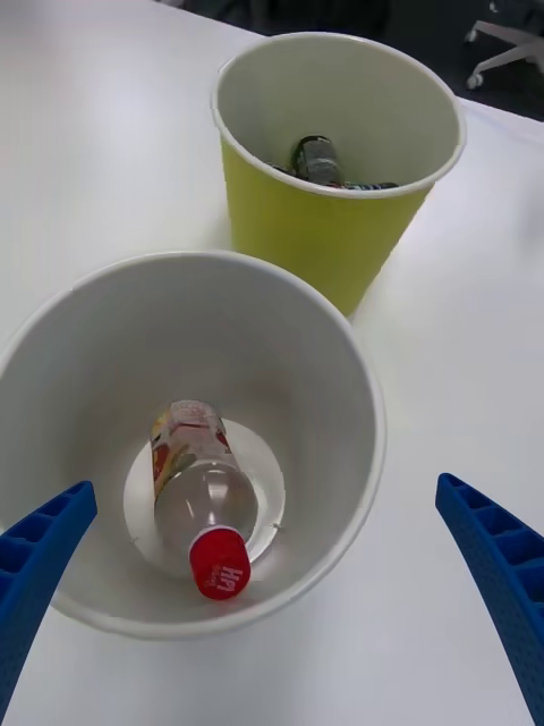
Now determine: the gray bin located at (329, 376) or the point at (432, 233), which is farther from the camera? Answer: point at (432, 233)
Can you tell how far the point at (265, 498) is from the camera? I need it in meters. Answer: 0.411
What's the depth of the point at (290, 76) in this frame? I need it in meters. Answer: 0.417
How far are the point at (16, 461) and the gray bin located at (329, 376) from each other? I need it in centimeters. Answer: 19.1
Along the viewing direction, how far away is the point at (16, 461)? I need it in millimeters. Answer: 251
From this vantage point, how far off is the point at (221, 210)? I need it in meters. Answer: 0.581
